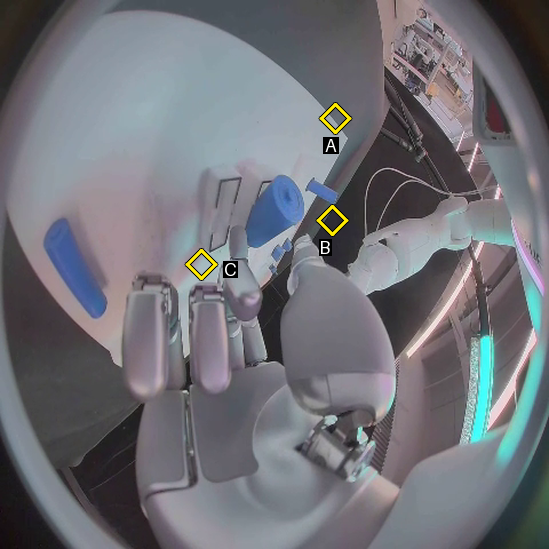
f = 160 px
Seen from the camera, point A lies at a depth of 15.6 cm.
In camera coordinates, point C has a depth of 14.2 cm.
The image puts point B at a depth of 70.4 cm.
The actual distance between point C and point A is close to 22.3 cm.
